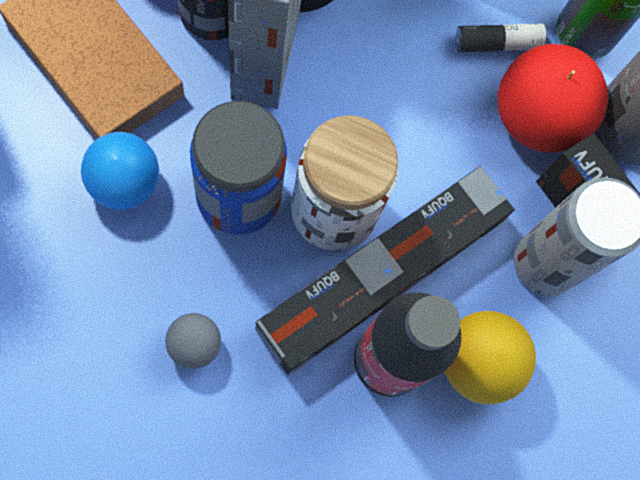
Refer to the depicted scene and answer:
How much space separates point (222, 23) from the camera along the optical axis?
28.77 inches

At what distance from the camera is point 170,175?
0.73m

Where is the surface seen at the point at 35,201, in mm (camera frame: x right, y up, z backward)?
(-215, 29, -714)

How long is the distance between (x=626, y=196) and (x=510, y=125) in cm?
13.6

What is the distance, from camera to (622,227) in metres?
0.60

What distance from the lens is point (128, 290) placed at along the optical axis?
703mm

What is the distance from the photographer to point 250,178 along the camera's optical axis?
612 mm

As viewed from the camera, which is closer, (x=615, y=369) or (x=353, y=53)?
(x=615, y=369)

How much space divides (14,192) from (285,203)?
20.5 cm

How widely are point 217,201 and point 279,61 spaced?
11.0 centimetres

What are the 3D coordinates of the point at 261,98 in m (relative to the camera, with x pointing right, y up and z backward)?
(-0.045, 0.110, -0.735)

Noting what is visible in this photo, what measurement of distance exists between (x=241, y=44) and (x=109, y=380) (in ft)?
0.85

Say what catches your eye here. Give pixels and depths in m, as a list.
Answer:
- battery [499, 37]: 0.759 m
- jar [238, 166]: 0.613 m

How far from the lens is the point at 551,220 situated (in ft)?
2.11

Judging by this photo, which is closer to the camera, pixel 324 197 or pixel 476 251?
pixel 324 197

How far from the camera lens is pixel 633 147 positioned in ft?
2.40

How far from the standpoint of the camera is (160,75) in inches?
28.35

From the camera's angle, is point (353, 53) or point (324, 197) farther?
point (353, 53)
